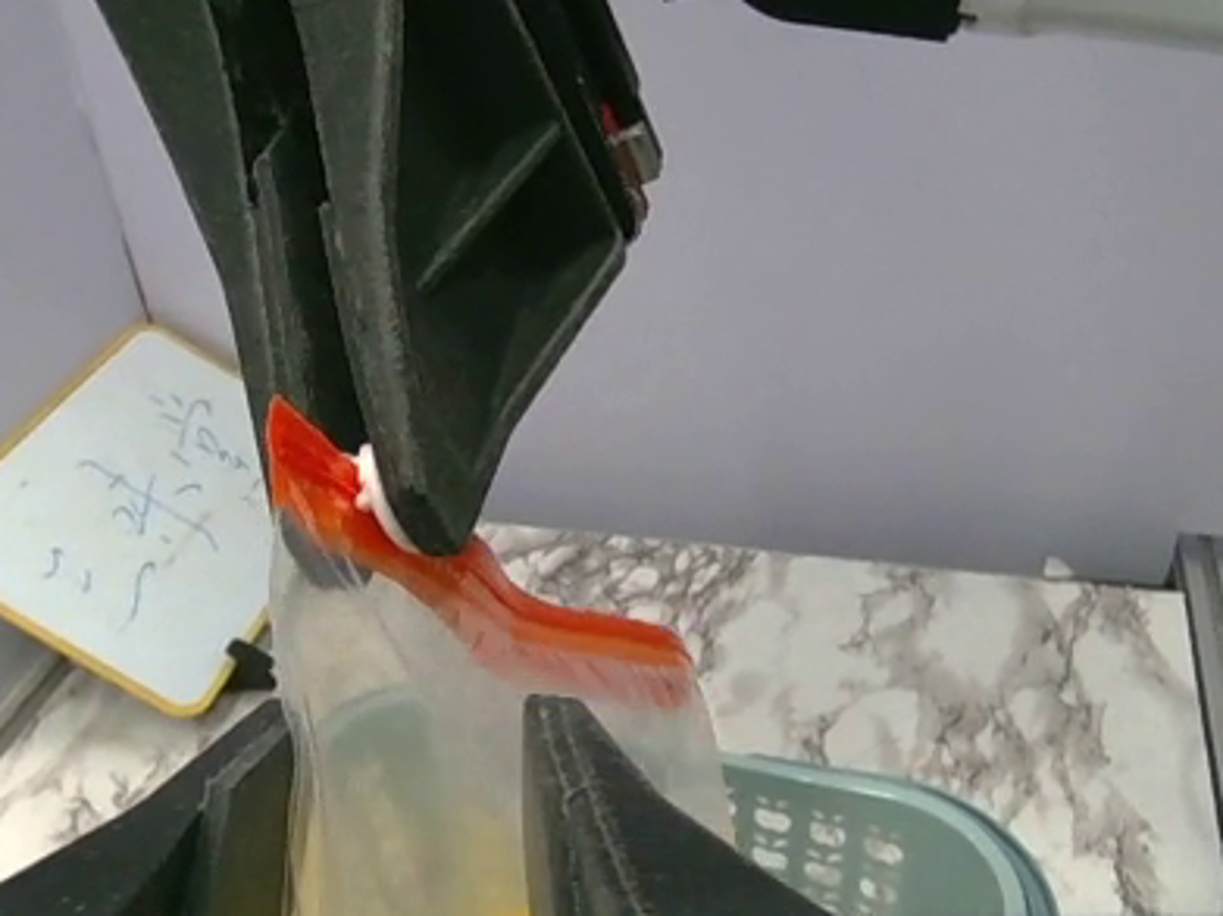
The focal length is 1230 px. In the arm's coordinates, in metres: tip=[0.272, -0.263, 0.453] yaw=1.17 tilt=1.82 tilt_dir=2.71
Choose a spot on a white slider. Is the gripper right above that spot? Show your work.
White slider: at (373, 501)
Going straight down, the gripper lands at: (412, 727)
Offset right in the image: about -0.003 m
Offset up in the image: about 0.022 m
Image right, in the arm's axes = (cos(yaw), sin(yaw)) = (cos(1.17), sin(1.17)) = (0.390, 0.921)
Image up, in the arm's axes = (-sin(yaw), cos(yaw)) = (-0.921, 0.390)
Move = offset right * image right + offset up * image up = -0.003 * (0.390, 0.921) + 0.022 * (-0.921, 0.390) = (-0.021, 0.006) m
Goal = tip + move = (0.272, -0.263) + (-0.021, 0.006) = (0.251, -0.257) m
Length of the move = sqrt((-0.021)^2 + 0.006^2) = 0.022 m
Lined up (within 0.02 m)? 0.022 >= 0.02, so no
